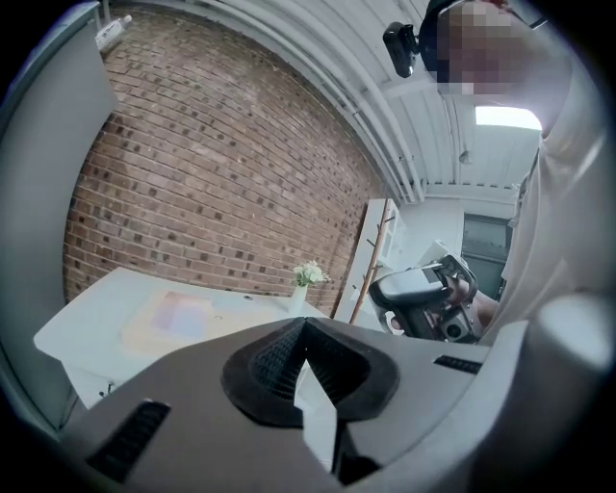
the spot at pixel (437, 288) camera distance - 11.5 centimeters
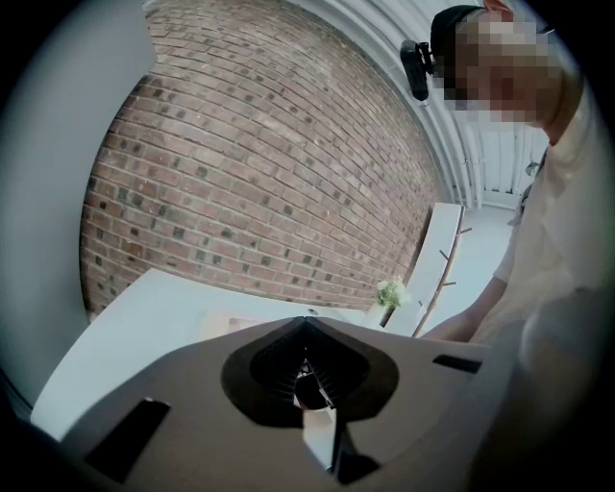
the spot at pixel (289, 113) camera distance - 48.5 centimeters
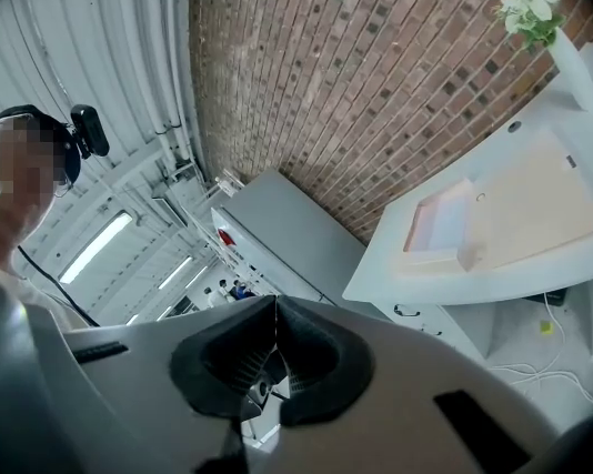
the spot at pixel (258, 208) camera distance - 101.3 centimeters
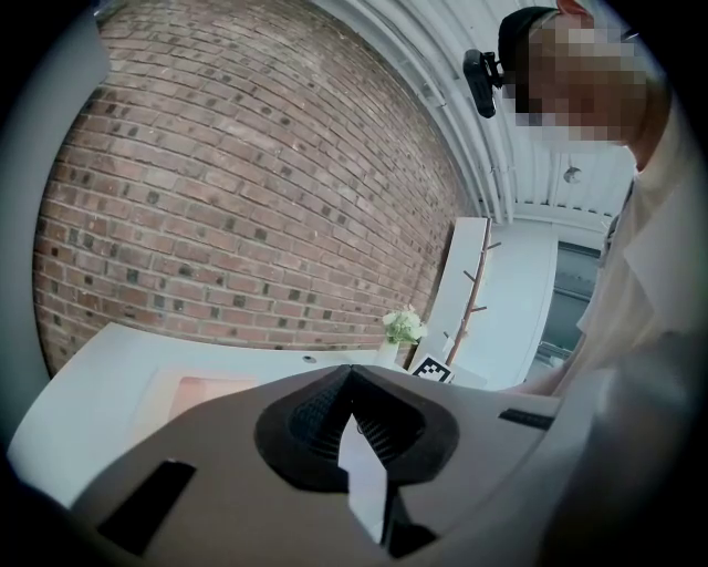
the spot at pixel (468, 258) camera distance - 116.2 centimeters
